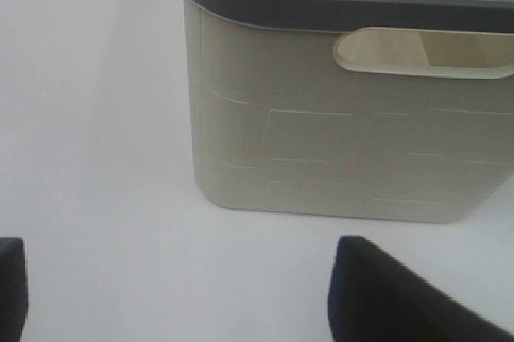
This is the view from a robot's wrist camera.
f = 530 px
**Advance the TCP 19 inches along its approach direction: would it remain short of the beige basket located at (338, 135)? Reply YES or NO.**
NO

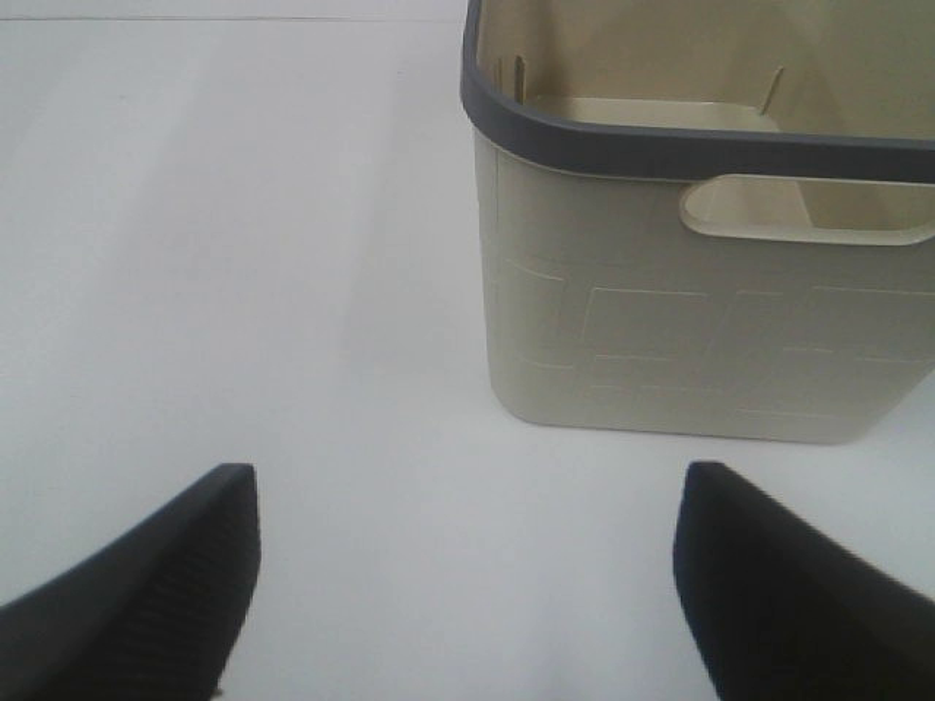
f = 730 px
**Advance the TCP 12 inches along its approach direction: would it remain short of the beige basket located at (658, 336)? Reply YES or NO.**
NO

